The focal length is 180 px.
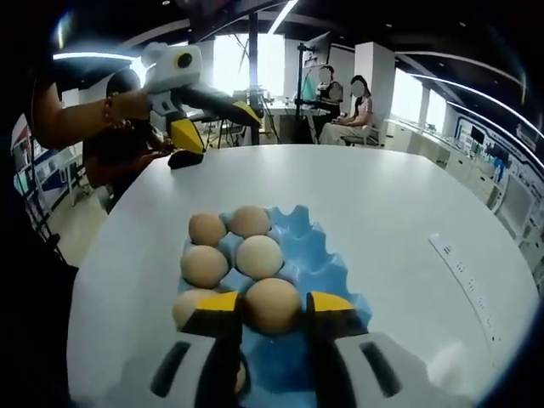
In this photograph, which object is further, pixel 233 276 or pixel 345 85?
pixel 345 85

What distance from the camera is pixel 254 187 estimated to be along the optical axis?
1.053ft

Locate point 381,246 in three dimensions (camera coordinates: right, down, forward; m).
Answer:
(0.144, 0.050, 0.208)

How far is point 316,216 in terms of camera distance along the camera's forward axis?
25.7 centimetres

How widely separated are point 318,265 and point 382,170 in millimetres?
403

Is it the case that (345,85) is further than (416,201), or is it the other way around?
(345,85)

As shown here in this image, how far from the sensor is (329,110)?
1851mm

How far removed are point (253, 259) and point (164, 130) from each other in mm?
163

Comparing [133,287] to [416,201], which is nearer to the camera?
[133,287]

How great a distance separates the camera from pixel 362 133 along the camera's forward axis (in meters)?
1.682

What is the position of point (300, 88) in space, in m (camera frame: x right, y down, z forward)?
(0.237, -1.105, 1.356)

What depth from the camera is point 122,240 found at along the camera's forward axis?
19.7 centimetres

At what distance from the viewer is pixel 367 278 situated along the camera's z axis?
17.1 cm

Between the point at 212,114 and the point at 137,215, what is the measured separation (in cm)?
21.3

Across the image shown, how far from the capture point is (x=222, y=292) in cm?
12.3

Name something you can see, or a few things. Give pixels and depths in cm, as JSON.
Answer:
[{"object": "blue egg tray", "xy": [328, 263], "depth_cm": 15.3}, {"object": "white table", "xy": [382, 204], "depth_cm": 28.8}]

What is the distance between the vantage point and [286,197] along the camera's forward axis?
0.969 feet

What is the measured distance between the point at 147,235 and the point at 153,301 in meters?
0.113
